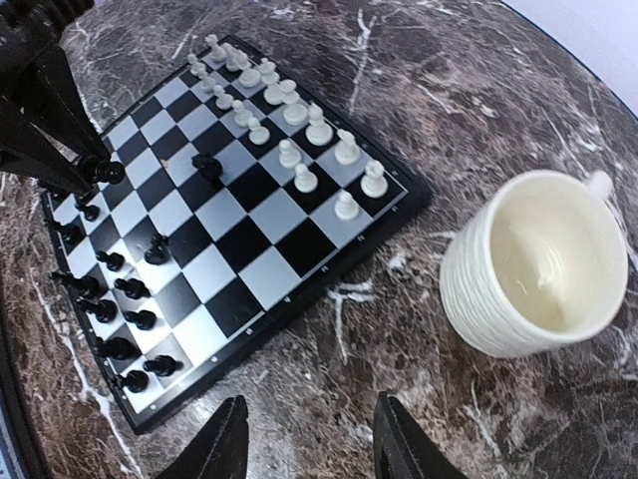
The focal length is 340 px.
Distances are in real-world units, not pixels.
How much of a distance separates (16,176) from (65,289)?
229 millimetres

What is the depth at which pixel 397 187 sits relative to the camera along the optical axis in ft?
0.771

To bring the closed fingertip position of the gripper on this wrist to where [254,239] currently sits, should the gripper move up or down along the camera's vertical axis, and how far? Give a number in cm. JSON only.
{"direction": "up", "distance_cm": 5.3}

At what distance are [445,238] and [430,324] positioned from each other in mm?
63

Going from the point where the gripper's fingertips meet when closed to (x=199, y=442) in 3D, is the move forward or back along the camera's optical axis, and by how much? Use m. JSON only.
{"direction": "back", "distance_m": 0.026}

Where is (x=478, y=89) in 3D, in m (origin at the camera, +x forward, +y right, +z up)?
(0.272, 0.157, 0.141)

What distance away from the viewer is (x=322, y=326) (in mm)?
229

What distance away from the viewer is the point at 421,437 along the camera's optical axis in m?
0.069

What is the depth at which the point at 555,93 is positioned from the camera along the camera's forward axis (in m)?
0.259

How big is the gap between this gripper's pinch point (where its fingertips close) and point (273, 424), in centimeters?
14.1

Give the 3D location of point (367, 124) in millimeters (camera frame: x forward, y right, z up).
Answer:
(276, 48, 98)

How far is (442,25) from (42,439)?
1.974ft

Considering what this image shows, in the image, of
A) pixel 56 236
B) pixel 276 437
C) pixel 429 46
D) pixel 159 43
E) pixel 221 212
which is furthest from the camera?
pixel 159 43

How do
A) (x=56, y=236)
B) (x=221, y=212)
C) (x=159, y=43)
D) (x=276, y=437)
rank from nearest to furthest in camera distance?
1. (x=276, y=437)
2. (x=221, y=212)
3. (x=56, y=236)
4. (x=159, y=43)

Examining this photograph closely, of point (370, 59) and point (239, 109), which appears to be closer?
point (239, 109)

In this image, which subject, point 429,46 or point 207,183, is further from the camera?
point 429,46

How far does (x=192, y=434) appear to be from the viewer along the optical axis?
215mm

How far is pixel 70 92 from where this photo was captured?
144 millimetres

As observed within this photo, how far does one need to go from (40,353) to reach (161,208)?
0.204m

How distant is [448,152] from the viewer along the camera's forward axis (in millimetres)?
256

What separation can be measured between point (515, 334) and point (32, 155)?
259 millimetres

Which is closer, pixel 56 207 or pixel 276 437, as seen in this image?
pixel 276 437

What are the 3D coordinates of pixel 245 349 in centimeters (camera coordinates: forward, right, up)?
(21.6, -4.3, -7.2)

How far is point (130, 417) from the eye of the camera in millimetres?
209

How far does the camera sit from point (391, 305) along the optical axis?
0.226 m

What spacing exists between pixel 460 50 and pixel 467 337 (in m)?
0.278

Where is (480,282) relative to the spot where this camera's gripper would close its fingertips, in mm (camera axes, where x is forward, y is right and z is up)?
(58, 83, 31)
